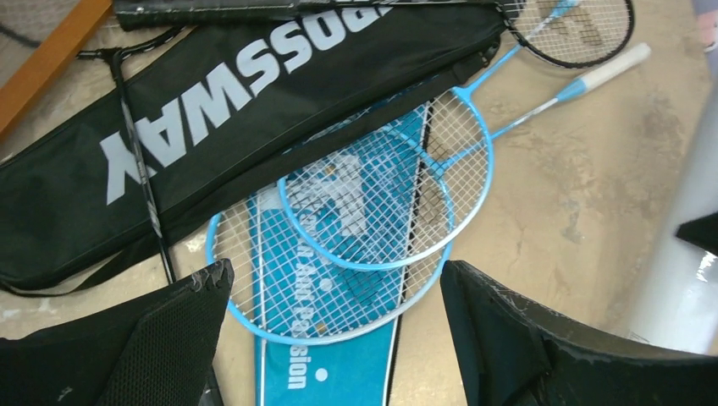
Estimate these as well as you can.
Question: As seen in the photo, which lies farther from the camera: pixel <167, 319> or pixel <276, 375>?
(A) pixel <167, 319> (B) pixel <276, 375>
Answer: B

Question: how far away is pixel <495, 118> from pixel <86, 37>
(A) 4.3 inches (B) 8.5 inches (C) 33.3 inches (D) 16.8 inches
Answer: D

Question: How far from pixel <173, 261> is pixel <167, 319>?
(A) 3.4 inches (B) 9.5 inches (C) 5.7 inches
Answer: B

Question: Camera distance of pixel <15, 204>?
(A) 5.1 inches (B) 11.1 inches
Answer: B

